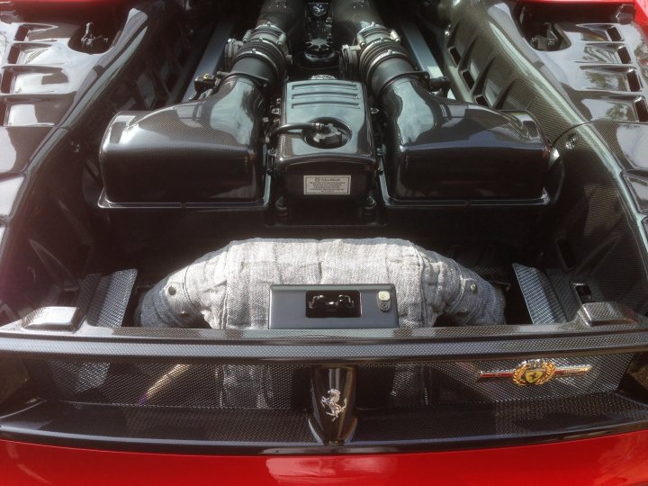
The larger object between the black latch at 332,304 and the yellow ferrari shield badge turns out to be the yellow ferrari shield badge.
